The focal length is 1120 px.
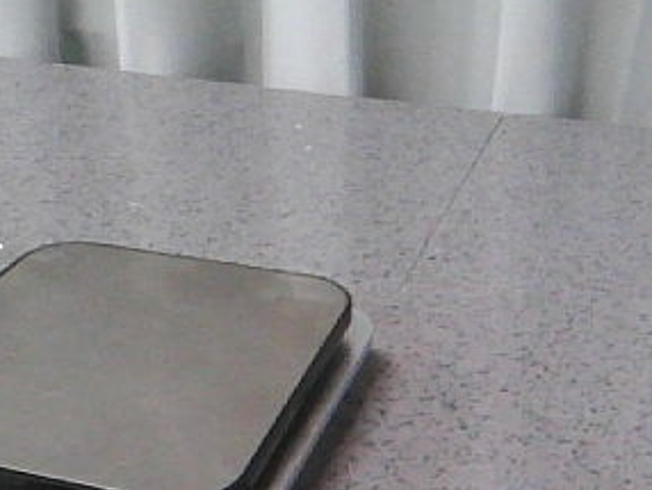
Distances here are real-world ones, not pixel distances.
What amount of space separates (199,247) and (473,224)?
0.447 ft

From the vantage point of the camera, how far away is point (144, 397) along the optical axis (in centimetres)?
35.9

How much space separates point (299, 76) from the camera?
0.750 metres

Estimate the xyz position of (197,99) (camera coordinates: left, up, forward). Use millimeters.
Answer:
(83, 93, 731)

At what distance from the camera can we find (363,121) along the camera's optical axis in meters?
0.697

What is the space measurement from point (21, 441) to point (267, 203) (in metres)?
0.267

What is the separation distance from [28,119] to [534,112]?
0.312 m

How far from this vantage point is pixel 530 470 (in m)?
0.380

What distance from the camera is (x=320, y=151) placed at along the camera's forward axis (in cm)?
65.0

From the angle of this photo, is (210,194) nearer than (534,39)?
Yes

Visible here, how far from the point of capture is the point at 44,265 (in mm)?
438

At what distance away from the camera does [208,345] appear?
15.23 inches

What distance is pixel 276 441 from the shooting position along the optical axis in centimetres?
34.5

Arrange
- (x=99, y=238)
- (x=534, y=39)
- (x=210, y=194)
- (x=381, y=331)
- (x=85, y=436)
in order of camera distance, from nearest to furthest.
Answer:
(x=85, y=436) → (x=381, y=331) → (x=99, y=238) → (x=210, y=194) → (x=534, y=39)

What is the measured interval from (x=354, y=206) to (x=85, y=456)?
0.910 feet

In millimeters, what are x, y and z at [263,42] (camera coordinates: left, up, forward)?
(42, 136, 771)

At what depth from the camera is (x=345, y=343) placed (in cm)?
41.5

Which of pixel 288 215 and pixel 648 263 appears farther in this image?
pixel 288 215

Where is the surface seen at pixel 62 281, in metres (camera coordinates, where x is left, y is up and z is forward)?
(0.100, -0.014, 0.427)

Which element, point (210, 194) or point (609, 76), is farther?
point (609, 76)

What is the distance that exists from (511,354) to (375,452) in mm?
87

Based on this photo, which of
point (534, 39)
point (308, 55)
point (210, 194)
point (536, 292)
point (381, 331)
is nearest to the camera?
point (381, 331)

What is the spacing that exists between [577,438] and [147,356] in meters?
0.155
